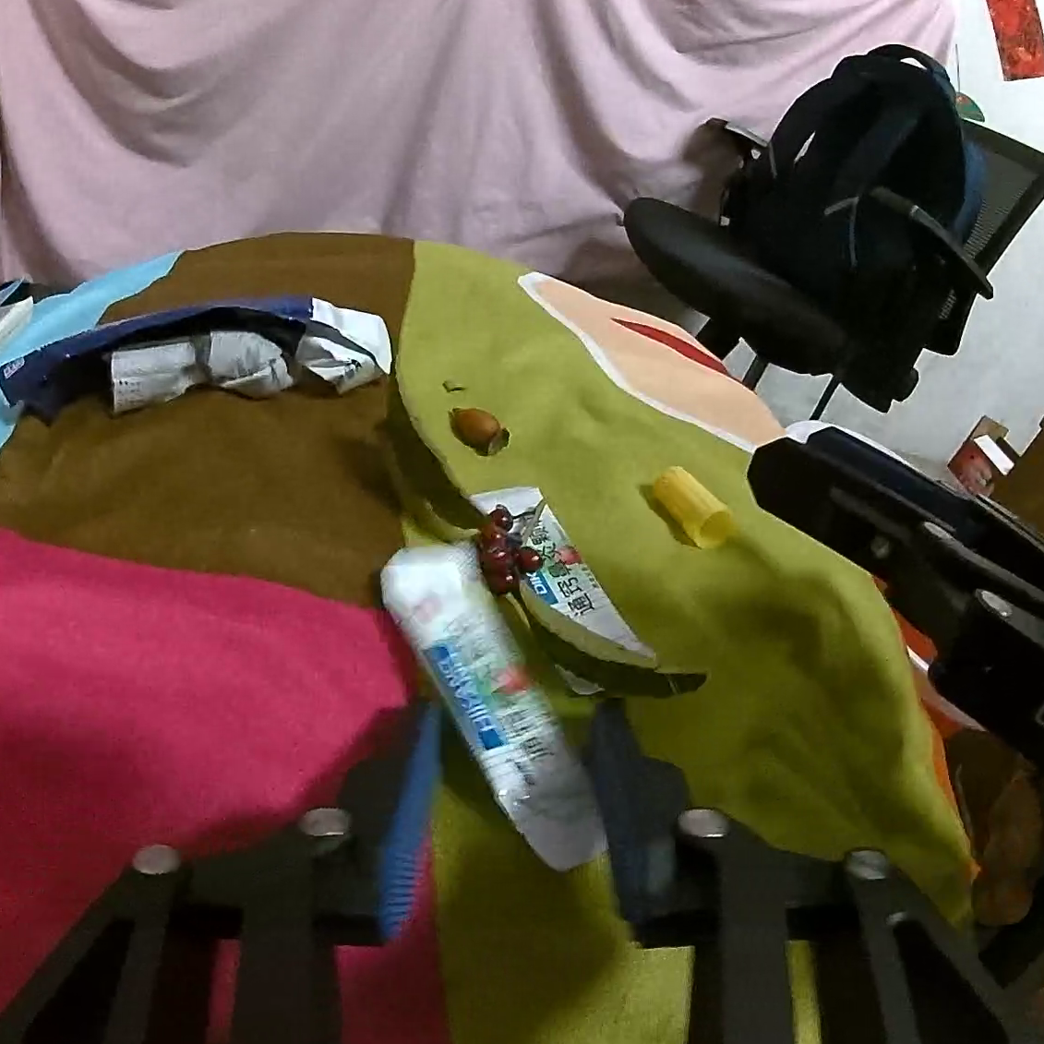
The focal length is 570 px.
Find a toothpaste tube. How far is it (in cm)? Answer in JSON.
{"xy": [437, 595], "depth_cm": 13.2}
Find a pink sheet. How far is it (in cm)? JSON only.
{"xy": [493, 100], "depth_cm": 70.5}
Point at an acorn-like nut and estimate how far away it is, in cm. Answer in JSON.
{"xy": [472, 425], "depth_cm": 19.8}
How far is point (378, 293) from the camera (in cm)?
25.2
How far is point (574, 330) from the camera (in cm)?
26.1
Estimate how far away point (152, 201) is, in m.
0.652
